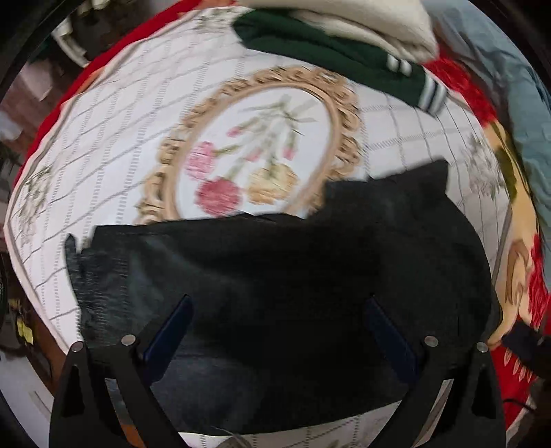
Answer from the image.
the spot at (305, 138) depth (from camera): 0.277 m
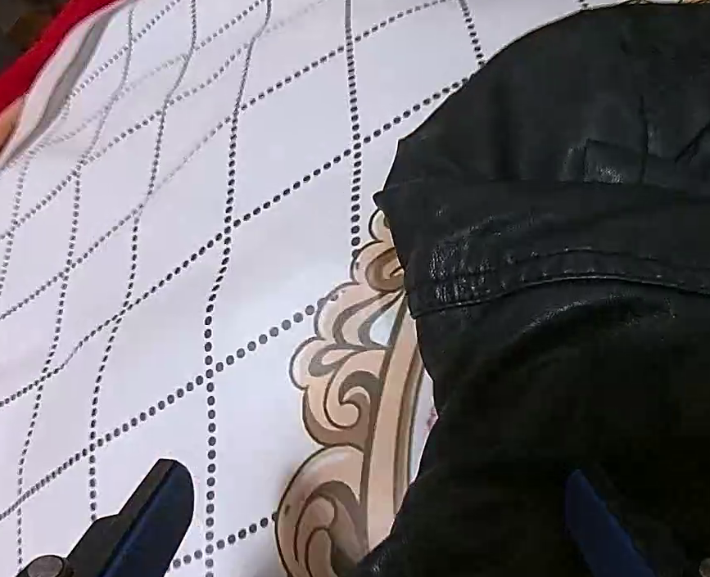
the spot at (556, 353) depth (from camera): 0.125 m
